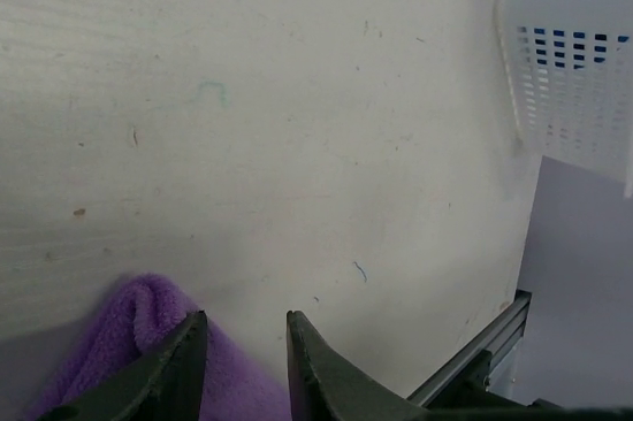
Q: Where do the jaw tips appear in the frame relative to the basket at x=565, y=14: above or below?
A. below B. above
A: A. below
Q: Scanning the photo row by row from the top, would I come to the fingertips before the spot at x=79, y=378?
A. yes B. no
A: A. yes
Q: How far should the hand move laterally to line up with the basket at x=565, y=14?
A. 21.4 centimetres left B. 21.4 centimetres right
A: B. 21.4 centimetres right
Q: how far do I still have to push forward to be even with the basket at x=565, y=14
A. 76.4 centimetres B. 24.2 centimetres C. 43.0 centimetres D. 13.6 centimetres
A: B. 24.2 centimetres
